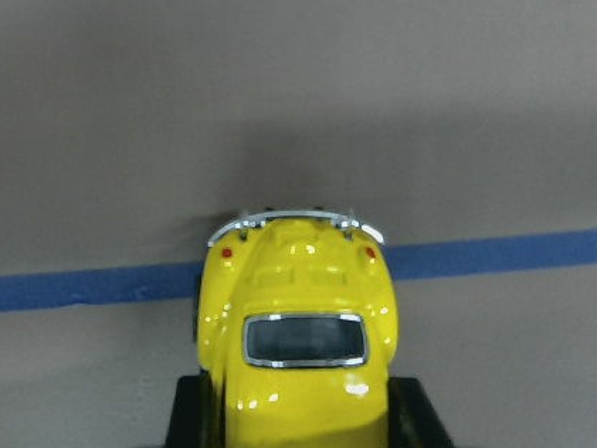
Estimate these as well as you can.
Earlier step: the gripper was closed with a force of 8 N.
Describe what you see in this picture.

A yellow toy car sits on a greyish surface crossed by a blue stripe, with dark gripper fingers at the bottom edge.

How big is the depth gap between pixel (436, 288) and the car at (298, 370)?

1.8 inches

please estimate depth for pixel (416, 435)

5.0 inches

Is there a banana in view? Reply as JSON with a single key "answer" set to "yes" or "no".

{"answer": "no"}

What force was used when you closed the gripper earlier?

The gripper was closed with a force of 8 N.

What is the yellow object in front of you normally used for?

It is a toy for playing with.

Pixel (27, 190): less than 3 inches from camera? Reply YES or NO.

NO

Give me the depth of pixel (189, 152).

6.5 inches

